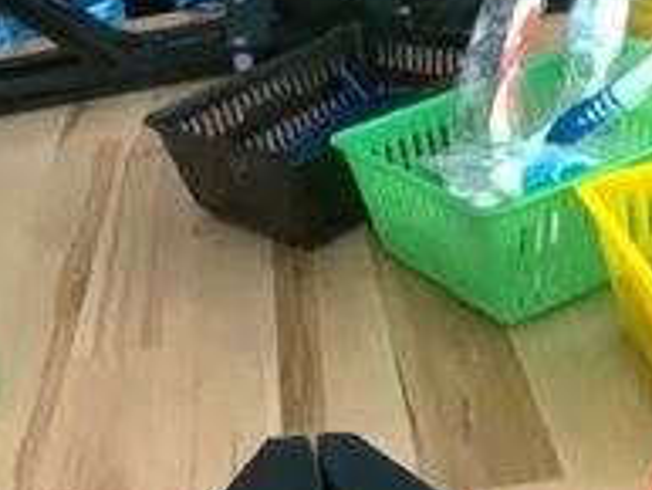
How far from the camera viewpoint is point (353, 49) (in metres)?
0.645

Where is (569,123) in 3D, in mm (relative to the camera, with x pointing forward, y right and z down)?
(459, 97, -49)

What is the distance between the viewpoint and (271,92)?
599 mm

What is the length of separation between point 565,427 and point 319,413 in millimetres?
87

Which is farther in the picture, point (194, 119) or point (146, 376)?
point (194, 119)

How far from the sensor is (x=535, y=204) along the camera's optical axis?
1.289 feet

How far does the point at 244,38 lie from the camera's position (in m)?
0.744

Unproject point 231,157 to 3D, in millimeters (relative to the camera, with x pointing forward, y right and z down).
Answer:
(515, -46, -41)

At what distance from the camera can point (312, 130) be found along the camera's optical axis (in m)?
0.608

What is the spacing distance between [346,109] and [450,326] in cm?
21.8

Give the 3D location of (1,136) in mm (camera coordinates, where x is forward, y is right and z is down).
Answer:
(739, -224, -74)

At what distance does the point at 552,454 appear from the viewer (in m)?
0.361

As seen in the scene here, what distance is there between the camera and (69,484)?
15.16 inches

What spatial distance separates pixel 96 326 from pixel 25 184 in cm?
20.5

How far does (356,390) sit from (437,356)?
35mm

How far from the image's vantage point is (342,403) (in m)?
0.404

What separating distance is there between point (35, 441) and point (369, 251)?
174 mm

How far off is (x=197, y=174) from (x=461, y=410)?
0.702 feet

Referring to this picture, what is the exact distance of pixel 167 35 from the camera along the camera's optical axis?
0.819 m
